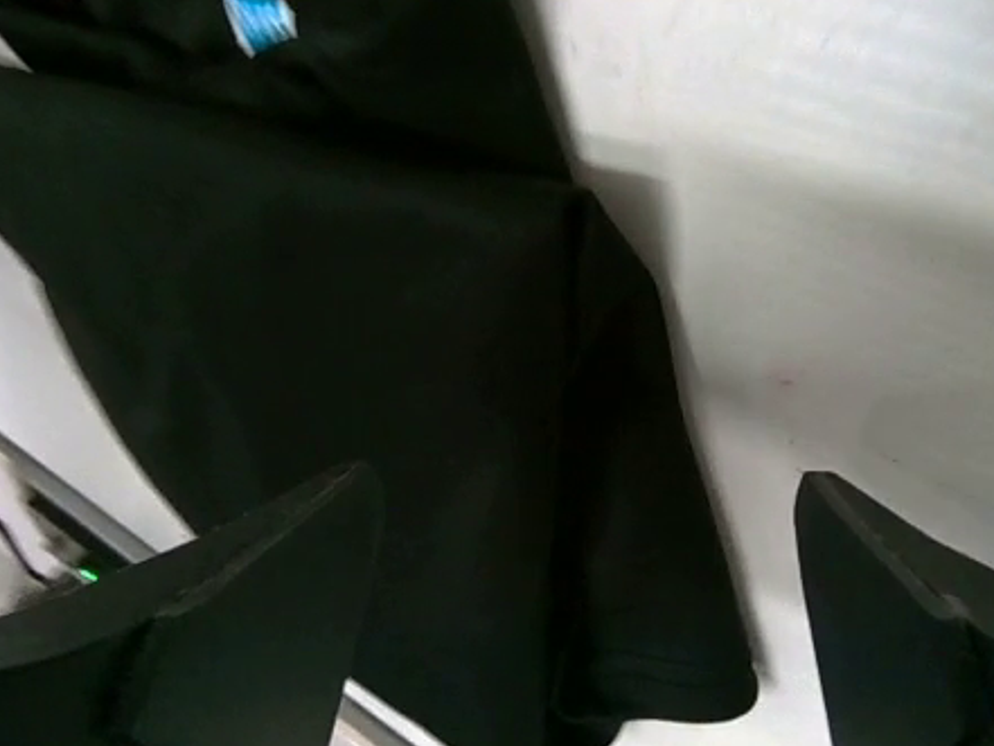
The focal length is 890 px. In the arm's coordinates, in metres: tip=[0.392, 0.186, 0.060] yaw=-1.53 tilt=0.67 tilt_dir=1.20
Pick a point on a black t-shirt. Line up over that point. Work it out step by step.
Black t-shirt: at (314, 244)
Going straight down, the gripper lands at: (710, 381)
Gap right in the image: about -0.097 m
Gap up in the image: about 0.008 m
Image right, in the arm's axes = (cos(yaw), sin(yaw)) = (cos(-1.53), sin(-1.53)) = (0.041, -0.999)
Image up, in the arm's axes = (-sin(yaw), cos(yaw)) = (0.999, 0.041)
Move = gap right * image right + gap up * image up = -0.097 * (0.041, -0.999) + 0.008 * (0.999, 0.041) = (0.004, 0.097) m
New position = tip + move = (0.392, 0.186) + (0.004, 0.097) = (0.396, 0.283) m
Distance to move = sqrt(0.004^2 + 0.097^2) = 0.097 m
Already lined up (within 0.02 m)? 0.097 >= 0.02, so no
